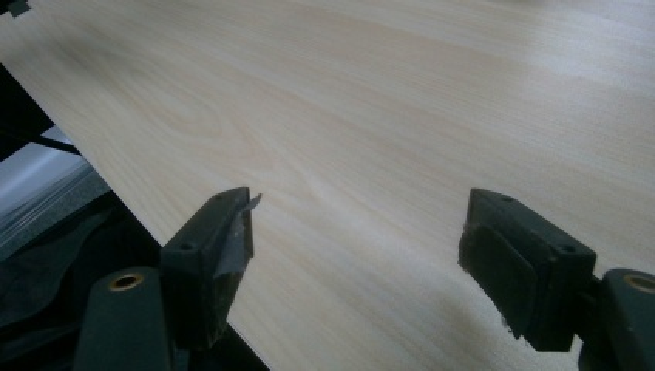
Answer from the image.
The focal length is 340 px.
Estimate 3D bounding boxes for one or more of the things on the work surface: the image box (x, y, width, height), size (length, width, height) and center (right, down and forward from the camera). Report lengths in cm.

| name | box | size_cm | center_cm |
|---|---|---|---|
| black plastic part | [459, 189, 137, 162] | [4.3, 1.8, 5.2] | [5.2, 2.6, 9.8] |

